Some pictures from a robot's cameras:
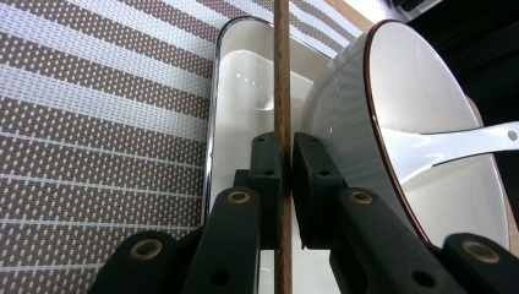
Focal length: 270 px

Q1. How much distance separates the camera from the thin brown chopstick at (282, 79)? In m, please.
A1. approximately 0.104 meters

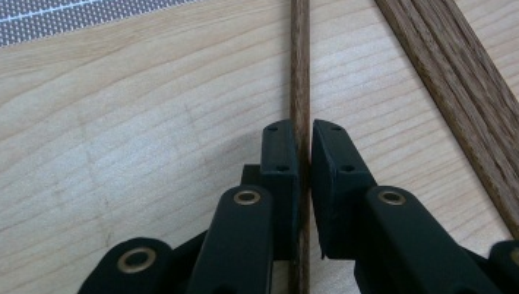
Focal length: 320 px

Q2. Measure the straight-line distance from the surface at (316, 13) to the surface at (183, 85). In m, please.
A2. approximately 0.068 meters

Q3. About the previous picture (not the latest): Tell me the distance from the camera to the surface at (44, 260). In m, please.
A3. approximately 0.078 meters

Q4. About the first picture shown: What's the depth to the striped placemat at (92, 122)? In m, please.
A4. approximately 0.096 meters

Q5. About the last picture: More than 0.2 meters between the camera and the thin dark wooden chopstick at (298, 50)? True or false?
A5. false

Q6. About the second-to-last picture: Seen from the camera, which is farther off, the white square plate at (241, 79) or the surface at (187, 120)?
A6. the white square plate at (241, 79)

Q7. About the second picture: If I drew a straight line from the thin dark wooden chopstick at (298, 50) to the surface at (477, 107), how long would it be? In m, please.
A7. approximately 0.078 meters

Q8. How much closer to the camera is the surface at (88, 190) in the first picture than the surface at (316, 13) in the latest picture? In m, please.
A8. 0.052 meters

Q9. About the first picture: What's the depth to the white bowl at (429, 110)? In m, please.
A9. approximately 0.154 meters

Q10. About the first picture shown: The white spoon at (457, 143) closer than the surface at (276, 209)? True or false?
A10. false

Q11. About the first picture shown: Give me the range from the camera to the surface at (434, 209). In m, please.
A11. approximately 0.151 meters

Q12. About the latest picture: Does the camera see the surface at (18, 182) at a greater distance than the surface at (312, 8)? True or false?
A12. false

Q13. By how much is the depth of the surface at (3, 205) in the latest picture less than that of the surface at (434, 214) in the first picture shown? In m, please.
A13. 0.041 meters

